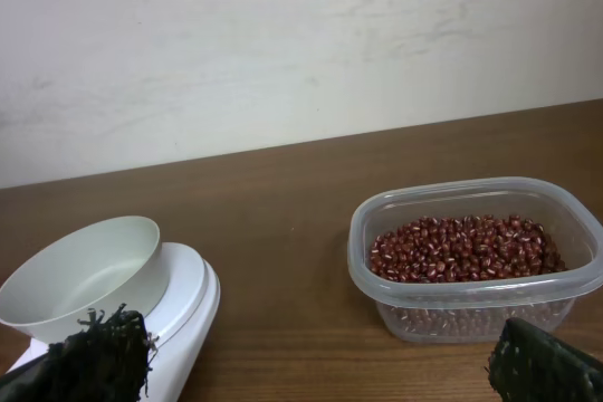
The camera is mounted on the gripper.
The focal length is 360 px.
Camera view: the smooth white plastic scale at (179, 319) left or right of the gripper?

left

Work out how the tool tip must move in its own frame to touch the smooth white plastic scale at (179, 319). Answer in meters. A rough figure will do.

left by 0.11, down by 0.13, forward by 0.14

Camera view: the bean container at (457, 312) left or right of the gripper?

right

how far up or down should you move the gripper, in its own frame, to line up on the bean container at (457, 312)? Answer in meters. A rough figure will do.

down by 0.08

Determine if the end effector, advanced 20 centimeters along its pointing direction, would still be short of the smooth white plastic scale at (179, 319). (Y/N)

N

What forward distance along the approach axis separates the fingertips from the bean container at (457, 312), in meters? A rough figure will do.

0.10

